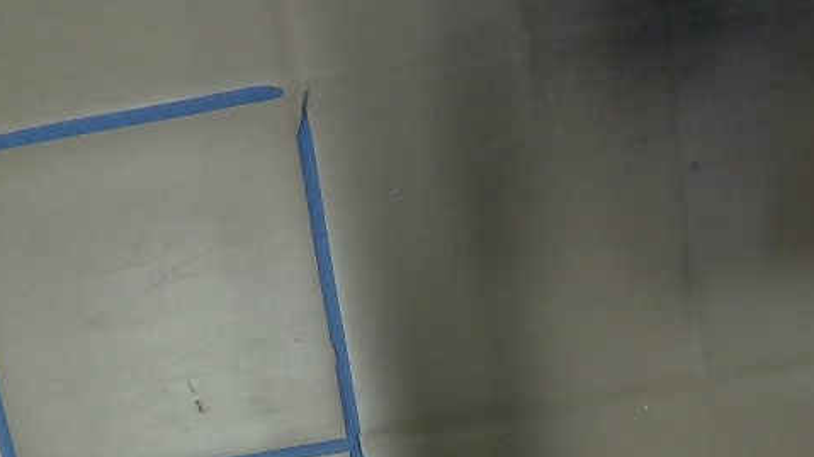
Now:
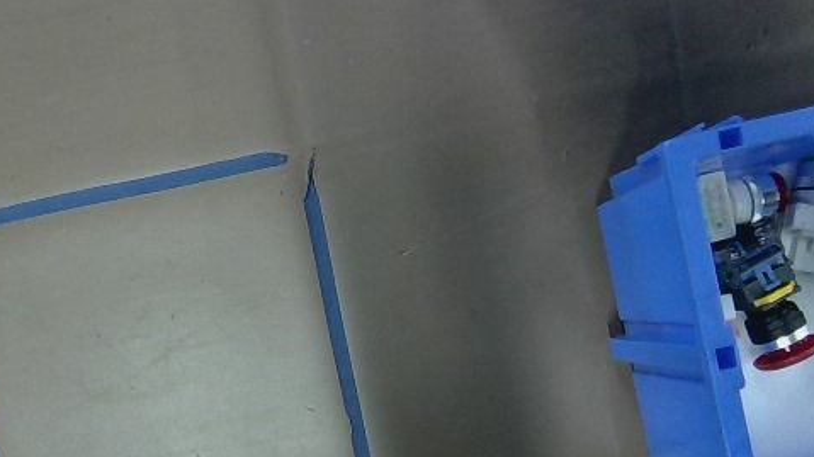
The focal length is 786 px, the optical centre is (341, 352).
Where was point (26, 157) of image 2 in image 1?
[26, 84]
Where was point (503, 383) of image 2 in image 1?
[486, 320]
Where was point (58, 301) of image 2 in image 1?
[57, 227]
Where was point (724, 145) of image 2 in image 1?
moved
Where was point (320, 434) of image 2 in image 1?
[307, 364]
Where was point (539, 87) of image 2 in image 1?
[532, 27]
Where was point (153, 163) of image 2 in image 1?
[151, 94]
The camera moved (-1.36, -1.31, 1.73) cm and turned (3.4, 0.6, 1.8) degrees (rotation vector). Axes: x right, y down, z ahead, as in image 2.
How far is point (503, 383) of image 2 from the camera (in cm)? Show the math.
Same point in image 1: (486, 320)
Lens distortion: small
Without the rotation = (486, 320) rotated by (-3.4, -0.6, -1.8) degrees = (477, 362)
Disparity in x = 477 - 503 = -26 px
Pixels from centre = 477 - 341 = 136 px
Depth = (focal length × move right - pixels from centre × move ahead) / disparity = (786 × (-1.36) - 136 × 1.73) / (-26) = (-1068.96 - 235.28) / (-26) = -1304.24 / (-26) = 50.2 cm
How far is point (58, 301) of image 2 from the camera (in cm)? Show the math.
Same point in image 1: (57, 227)
Lens distortion: small
Without the rotation = (57, 227) rotated by (-3.4, -0.6, -1.8) degrees = (47, 283)
Disparity in y = 283 - 301 = -18 px
Pixels from centre = 283 - 352 = -69 px
Depth = (focal length × move down - pixels from centre × move ahead) / disparity = (786 × (-1.31) - (-69) × 1.73) / (-18) = (-1029.66 - (-119.37)) / (-18) = -910.29 / (-18) = 50.6 cm
